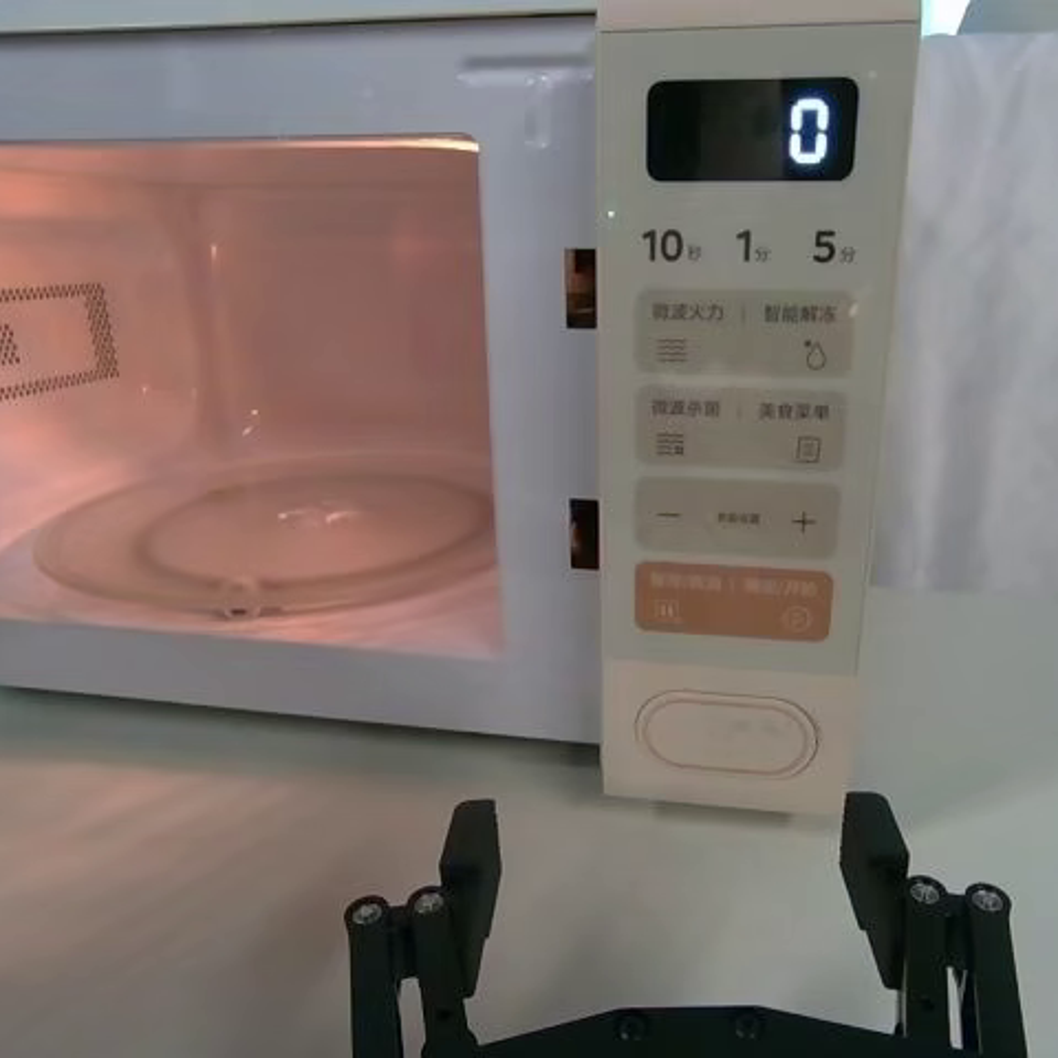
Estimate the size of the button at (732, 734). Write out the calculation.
True span ≈ 5.7 cm
Opposite edges: (637, 727), (817, 742)
Span in the image = √((817 − 637)² + (742 − 727)²) = 181 px
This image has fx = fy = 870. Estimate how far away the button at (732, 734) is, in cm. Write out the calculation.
Depth = focal length × true span ÷ span in the image = 870 × 5.7 ÷ 181 = 27.4 cm
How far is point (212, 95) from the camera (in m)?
0.24
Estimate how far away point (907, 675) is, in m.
0.40
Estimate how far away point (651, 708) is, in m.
0.28
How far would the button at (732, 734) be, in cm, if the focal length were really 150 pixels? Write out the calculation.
Depth = focal length × true span ÷ span in the image = 150 × 5.7 ÷ 181 = 4.7 cm
